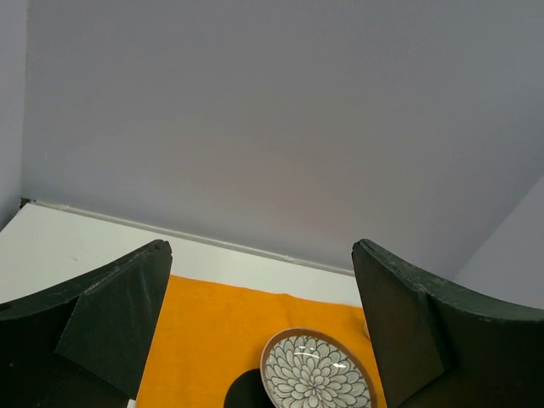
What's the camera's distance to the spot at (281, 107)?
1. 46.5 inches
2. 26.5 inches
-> 2
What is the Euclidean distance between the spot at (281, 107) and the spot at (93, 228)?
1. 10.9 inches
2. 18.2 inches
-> 2
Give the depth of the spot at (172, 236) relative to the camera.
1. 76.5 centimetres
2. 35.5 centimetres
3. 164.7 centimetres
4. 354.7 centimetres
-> 1
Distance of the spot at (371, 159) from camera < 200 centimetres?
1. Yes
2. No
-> 1
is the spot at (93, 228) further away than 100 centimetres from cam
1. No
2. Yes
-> 1
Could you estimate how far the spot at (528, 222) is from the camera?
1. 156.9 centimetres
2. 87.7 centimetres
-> 2
